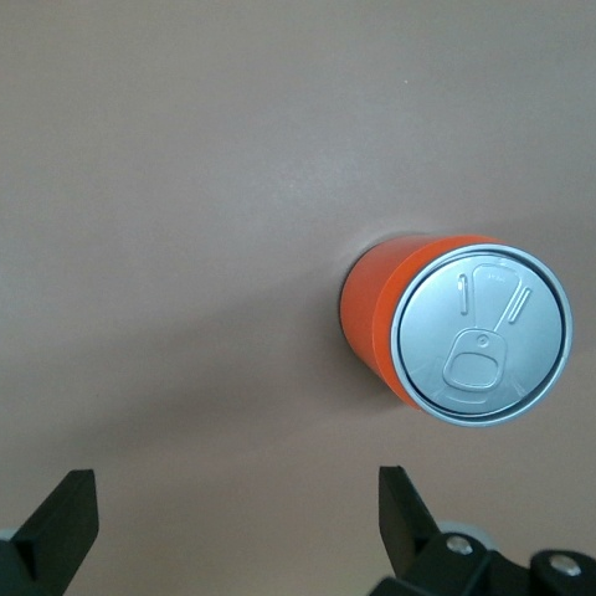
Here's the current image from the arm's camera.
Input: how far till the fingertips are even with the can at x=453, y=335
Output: 26.2 centimeters more.
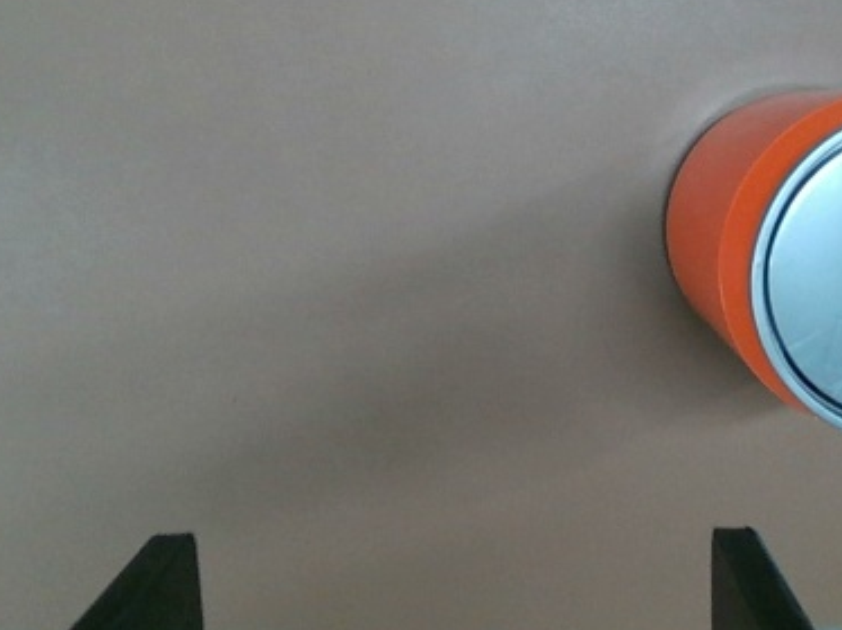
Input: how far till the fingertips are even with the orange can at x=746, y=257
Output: 26.4 centimeters more.
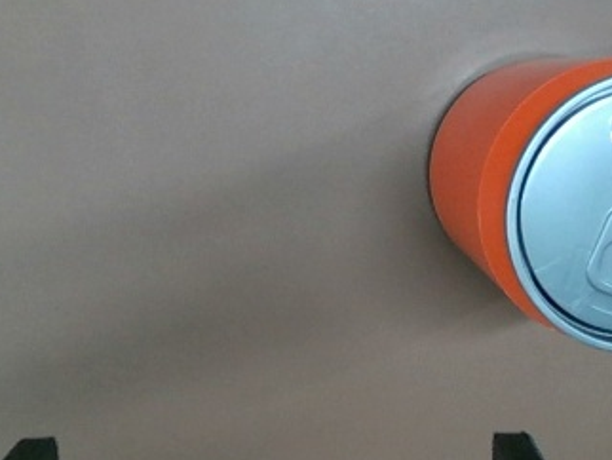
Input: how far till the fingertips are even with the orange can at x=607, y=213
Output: 25.9 centimeters more.
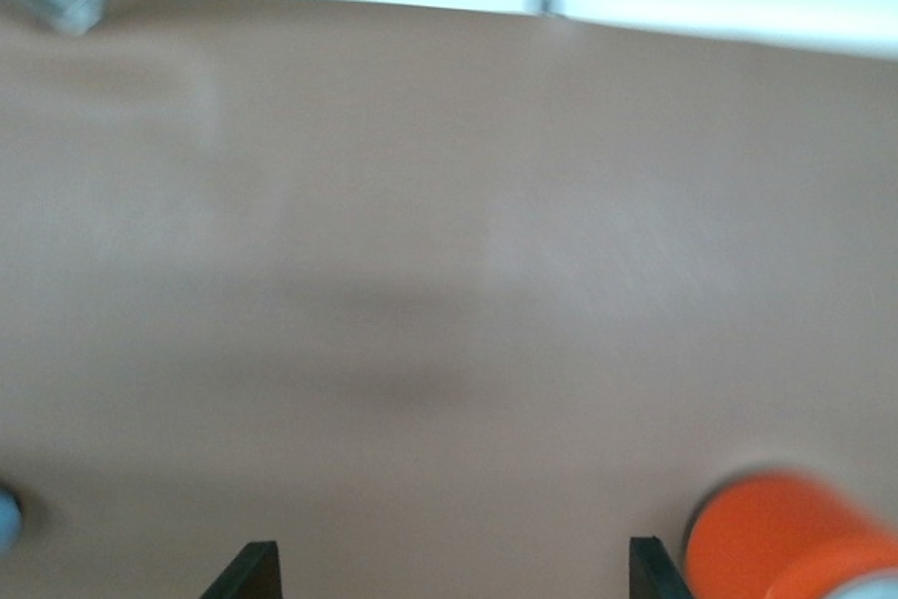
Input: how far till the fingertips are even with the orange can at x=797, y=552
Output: 27.7 centimeters more.
